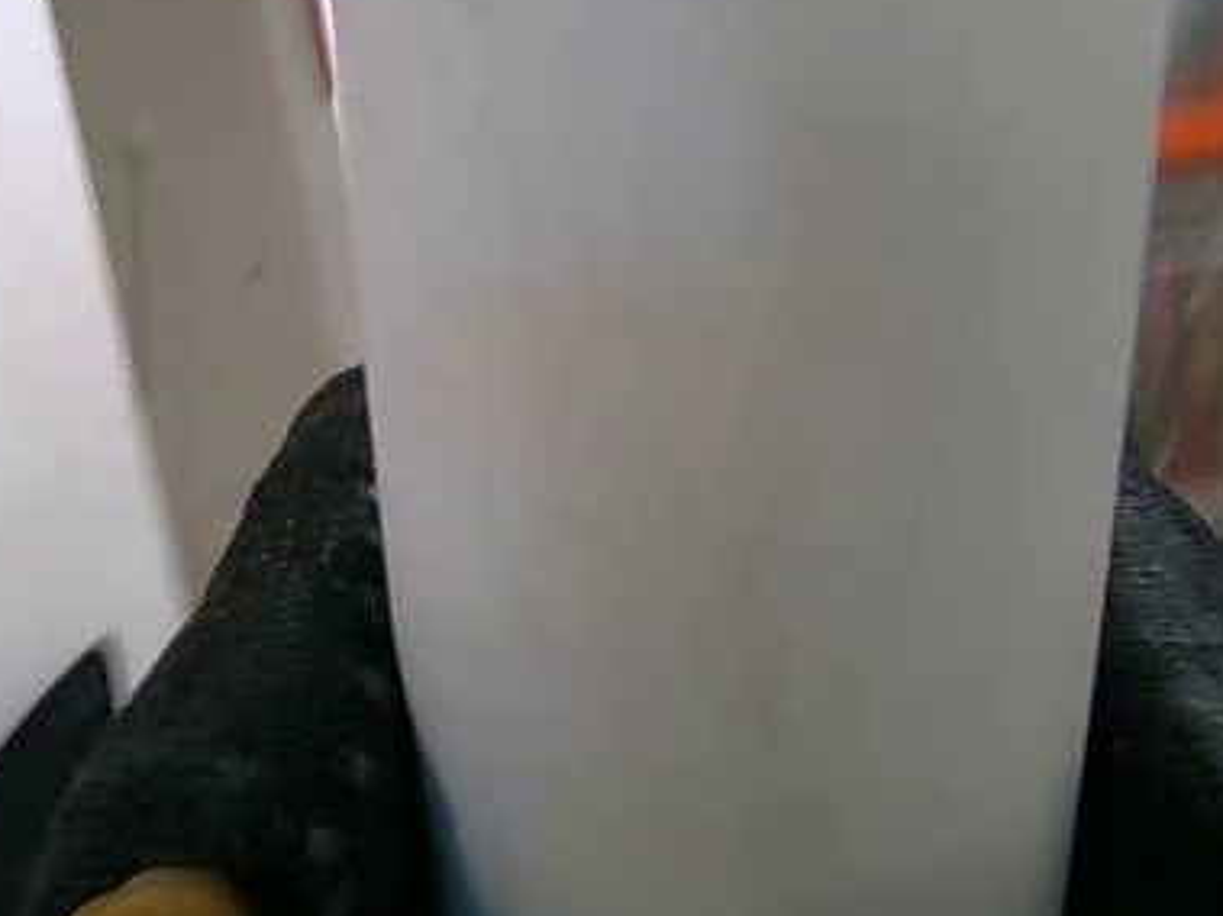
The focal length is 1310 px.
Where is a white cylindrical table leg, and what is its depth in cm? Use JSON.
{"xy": [747, 304], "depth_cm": 5.3}
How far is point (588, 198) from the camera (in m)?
0.053
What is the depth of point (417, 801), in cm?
6.2
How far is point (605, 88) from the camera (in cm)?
5.3
